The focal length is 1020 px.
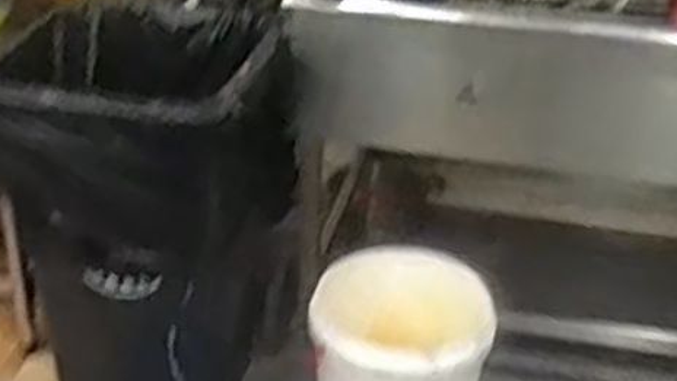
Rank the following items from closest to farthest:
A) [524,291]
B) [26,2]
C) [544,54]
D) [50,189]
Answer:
1. [50,189]
2. [26,2]
3. [544,54]
4. [524,291]

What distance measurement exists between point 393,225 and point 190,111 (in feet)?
3.573

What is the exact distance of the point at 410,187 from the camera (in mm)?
2534

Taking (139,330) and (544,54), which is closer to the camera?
(139,330)

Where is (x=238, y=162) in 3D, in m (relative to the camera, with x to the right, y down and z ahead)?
(-0.166, -0.046, 1.688)

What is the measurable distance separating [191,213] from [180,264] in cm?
10.2

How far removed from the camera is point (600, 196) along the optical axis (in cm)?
254.1

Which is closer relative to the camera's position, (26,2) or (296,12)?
(296,12)

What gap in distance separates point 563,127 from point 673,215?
0.347 metres

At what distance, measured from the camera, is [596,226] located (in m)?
2.581

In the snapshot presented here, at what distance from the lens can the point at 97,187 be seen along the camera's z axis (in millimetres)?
1625

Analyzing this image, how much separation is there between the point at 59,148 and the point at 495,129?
130.9 centimetres

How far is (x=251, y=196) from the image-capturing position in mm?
1791

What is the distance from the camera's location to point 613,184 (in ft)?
8.275

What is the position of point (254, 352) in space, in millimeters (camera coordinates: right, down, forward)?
(-167, 323, 2020)

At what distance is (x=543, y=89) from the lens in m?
2.456

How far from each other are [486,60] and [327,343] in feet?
3.424

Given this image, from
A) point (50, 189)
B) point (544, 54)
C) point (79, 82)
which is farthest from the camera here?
point (544, 54)

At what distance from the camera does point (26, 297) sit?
1.963 meters

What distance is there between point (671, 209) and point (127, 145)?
1.482 metres

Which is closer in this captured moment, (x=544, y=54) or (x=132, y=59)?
(x=132, y=59)

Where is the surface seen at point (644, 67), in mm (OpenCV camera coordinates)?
(692, -277, 2333)

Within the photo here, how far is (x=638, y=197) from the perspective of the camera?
2518 mm
